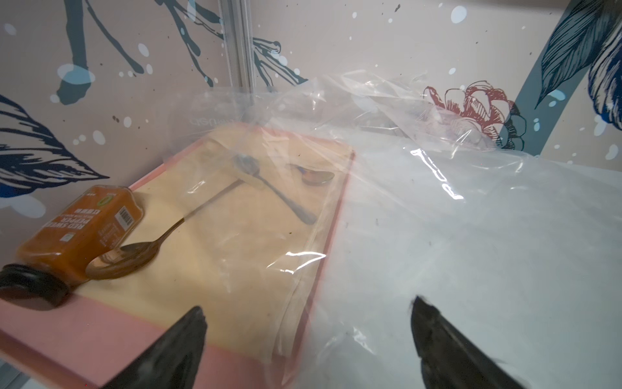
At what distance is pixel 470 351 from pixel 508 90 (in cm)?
52.3

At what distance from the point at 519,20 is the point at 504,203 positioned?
289 millimetres

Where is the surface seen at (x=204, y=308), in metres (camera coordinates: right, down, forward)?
(-0.089, 0.095, 0.186)

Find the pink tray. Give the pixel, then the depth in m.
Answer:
(84, 333), 0.168 m

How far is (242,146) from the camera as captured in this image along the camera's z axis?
37.7 cm

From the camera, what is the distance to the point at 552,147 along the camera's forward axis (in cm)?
43.7

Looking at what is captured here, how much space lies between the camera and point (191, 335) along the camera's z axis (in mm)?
82

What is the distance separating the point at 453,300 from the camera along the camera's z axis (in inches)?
8.12

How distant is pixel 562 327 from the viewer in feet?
0.633

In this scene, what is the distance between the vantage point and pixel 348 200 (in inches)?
11.90

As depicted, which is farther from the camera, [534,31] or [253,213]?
[534,31]

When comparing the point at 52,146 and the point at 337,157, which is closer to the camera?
the point at 52,146

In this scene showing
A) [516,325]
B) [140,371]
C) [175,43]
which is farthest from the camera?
[175,43]

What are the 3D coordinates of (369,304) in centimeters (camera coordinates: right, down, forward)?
(5.5, 9.7, 19.9)

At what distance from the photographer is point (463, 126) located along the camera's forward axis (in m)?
0.454

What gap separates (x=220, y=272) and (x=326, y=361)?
0.118m

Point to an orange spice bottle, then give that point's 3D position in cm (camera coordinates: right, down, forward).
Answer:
[81, 229], at (-20.6, 3.3, 19.6)

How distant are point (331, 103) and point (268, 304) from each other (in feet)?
1.356

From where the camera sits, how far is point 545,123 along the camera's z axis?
0.422 meters
